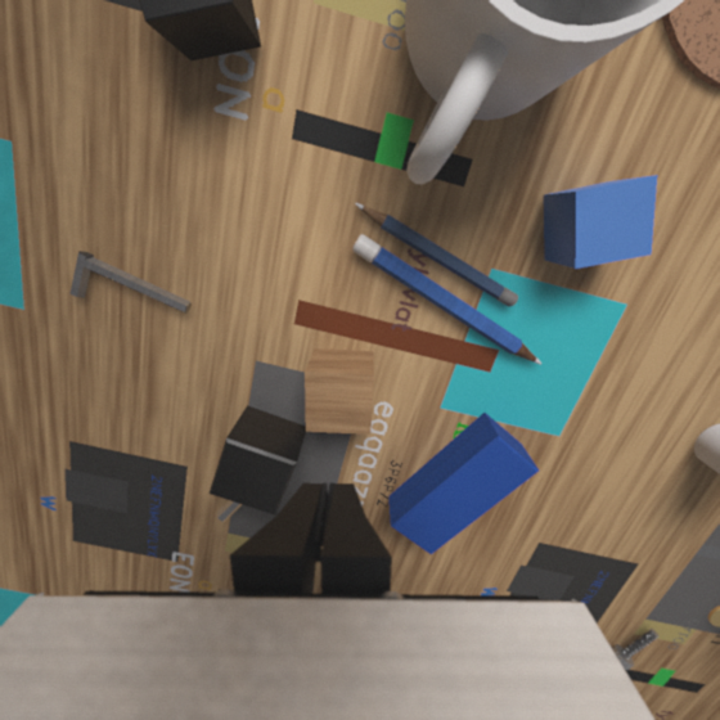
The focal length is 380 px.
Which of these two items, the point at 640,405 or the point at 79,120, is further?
the point at 640,405

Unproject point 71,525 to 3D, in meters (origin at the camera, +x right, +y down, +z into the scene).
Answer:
(-0.197, 0.113, 0.259)

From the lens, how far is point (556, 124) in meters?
0.168

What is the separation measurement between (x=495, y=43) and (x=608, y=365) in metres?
0.172

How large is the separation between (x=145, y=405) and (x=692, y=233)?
30.3cm

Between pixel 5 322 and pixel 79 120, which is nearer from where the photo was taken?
pixel 79 120

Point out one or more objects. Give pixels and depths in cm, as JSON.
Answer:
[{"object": "cube", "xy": [340, 391], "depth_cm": 18.2}, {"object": "pencil", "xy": [441, 297], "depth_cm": 18.9}, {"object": "bolt", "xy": [633, 648], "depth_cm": 27.8}, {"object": "hex key", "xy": [121, 278], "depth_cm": 19.1}, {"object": "block", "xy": [459, 484], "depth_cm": 20.6}]

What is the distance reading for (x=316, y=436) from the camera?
9.03 inches

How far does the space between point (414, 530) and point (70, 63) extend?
0.921 feet

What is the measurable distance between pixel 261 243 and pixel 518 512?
0.226 meters

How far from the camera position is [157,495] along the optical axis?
24.8 cm

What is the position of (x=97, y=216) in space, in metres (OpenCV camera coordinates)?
(-0.129, -0.071, 0.187)

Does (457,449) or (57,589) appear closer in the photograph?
(457,449)

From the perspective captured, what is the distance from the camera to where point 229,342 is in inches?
8.23

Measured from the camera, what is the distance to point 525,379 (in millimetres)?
213

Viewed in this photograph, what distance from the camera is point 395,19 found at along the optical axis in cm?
15.7

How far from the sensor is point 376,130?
17.1 cm

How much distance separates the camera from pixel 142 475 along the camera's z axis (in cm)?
24.3
